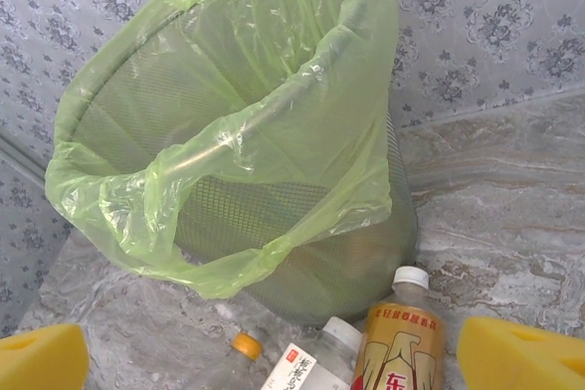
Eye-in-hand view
The bottle at 396,388 gets reached by a sideways scan starting at the image centre if the scan goes which way, left or right?
1. right
2. left
1
If the orange cap at 250,346 should be pushed away from the bottle at 396,388, do the fingers go on its left or right side in the camera image?
1. right
2. left
1
